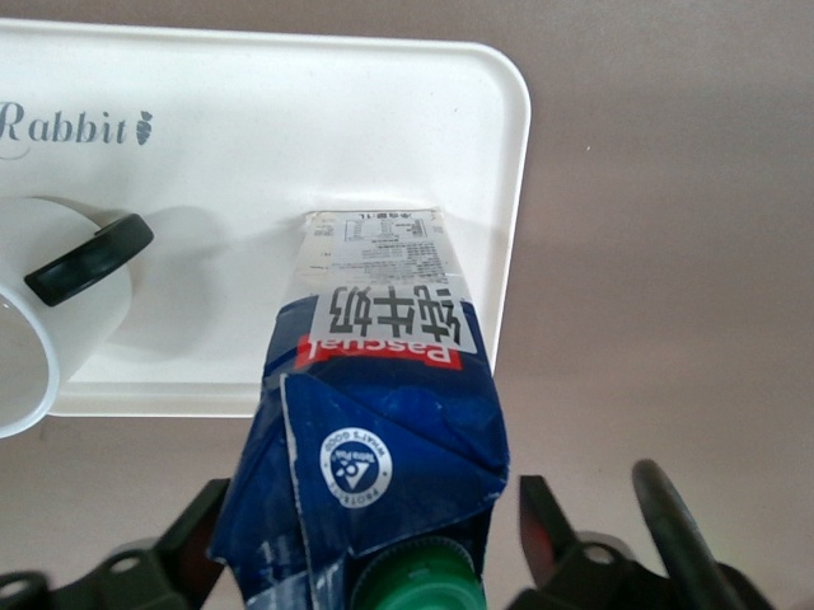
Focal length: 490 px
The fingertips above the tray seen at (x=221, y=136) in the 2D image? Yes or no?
No.
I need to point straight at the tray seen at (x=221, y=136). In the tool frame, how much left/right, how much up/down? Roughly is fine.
Move 8 centimetres left and 14 centimetres up.
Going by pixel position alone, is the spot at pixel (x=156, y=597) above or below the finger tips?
In the shot, the spot at pixel (x=156, y=597) is below the finger tips.
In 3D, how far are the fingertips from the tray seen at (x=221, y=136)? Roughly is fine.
Looks like 19 centimetres.
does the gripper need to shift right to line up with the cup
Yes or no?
no
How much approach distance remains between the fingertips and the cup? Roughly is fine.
5 centimetres from the fingertips.
